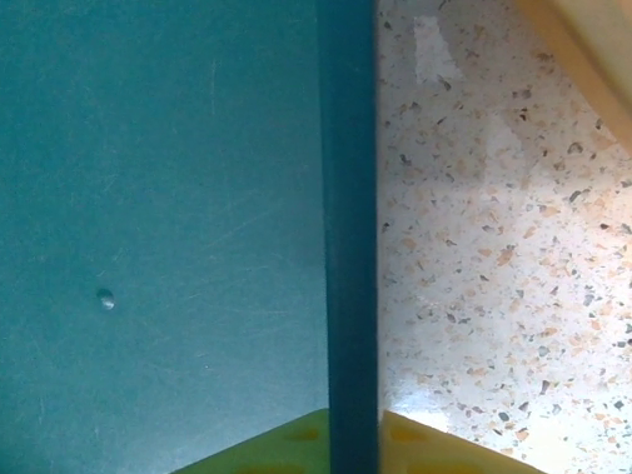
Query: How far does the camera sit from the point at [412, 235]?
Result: 13.9 cm
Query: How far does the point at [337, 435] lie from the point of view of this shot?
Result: 5.6 cm
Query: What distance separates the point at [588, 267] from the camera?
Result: 12.9 cm
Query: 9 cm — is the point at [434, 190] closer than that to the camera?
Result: nope
